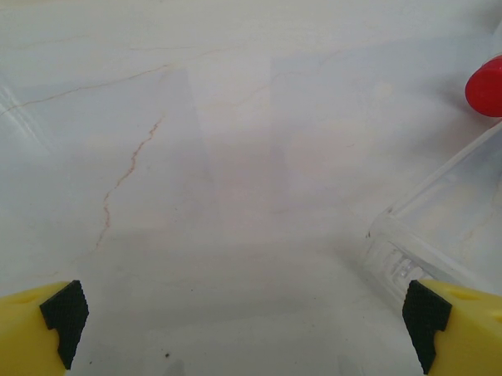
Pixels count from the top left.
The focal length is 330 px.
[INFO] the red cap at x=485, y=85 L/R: right
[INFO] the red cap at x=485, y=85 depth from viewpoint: 18.4 cm
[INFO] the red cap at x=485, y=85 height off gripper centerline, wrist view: up by 3.9 cm
